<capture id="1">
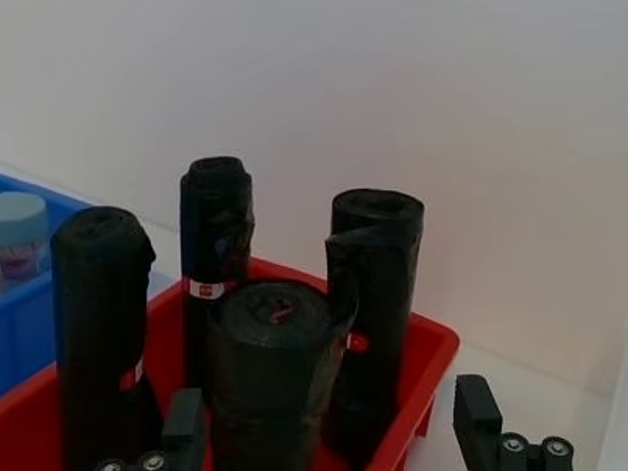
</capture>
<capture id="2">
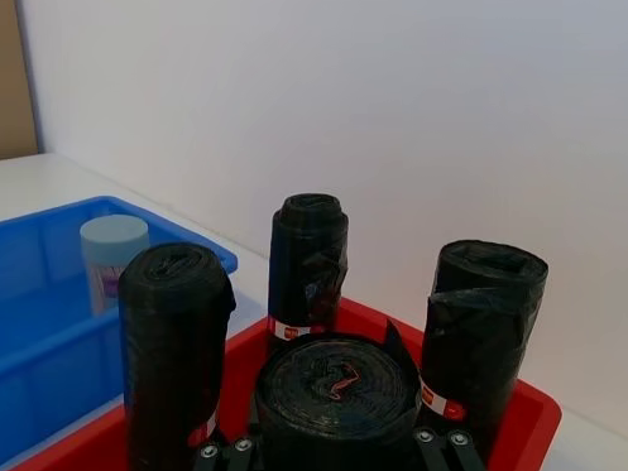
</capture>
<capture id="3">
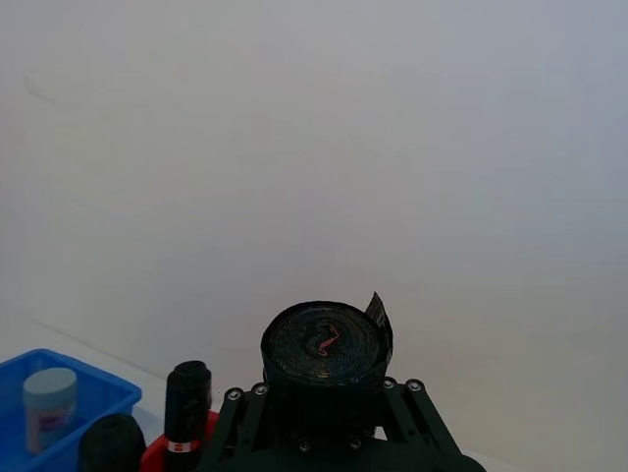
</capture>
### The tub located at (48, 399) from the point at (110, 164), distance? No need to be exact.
Looks like 33 cm.

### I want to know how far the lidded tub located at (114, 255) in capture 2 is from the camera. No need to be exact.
The camera is 37 cm from the lidded tub located at (114, 255) in capture 2.

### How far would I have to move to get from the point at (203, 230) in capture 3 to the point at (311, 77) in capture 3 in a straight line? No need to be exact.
About 24 cm.

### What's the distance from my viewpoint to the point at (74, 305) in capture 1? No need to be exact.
I'd estimate 26 cm.

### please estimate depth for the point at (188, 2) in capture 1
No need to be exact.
Looks like 50 cm.

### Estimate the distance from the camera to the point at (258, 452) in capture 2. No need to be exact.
14 cm from the camera.

